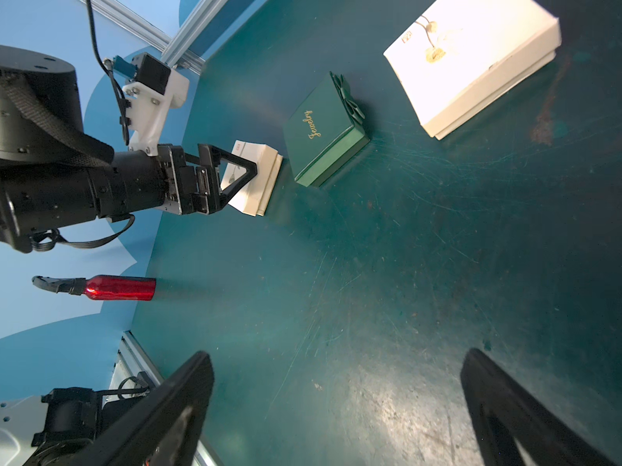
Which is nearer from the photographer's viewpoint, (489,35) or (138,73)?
(489,35)

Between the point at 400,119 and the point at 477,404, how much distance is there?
0.220 meters

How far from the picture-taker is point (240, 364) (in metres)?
0.334

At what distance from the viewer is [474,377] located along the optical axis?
0.088 m

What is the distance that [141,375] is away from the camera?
0.537m

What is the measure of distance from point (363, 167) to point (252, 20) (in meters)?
0.539

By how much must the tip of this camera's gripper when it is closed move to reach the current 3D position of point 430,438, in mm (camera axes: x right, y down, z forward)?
(67, 78, 75)

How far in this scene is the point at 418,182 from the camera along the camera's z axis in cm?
21.3

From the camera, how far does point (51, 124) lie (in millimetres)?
202

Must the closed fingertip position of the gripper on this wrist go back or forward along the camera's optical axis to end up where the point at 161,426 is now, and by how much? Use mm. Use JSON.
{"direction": "back", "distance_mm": 22}

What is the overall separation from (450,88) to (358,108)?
0.326 feet

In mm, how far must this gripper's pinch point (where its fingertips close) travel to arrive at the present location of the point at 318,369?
168

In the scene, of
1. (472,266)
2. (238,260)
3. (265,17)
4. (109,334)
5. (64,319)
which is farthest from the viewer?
(109,334)

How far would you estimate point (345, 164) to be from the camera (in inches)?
10.97

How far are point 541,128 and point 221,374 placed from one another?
1.339 ft

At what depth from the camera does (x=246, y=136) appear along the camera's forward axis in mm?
464

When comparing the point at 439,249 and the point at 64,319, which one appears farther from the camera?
the point at 64,319

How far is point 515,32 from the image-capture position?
0.147 metres

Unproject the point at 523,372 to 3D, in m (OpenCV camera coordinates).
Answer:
(0.122, 0.074, 0.143)

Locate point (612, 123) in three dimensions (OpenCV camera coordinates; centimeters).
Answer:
(17.2, -5.8, 13.4)

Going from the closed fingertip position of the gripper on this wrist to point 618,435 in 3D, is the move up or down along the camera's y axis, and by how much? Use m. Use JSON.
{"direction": "down", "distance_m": 0.040}

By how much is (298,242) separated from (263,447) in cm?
19.8

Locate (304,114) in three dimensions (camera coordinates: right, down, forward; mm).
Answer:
(-6, -125, 290)

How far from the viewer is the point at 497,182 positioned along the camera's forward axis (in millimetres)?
170

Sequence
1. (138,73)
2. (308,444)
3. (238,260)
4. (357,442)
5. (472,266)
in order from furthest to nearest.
(238,260) > (138,73) > (308,444) > (357,442) > (472,266)
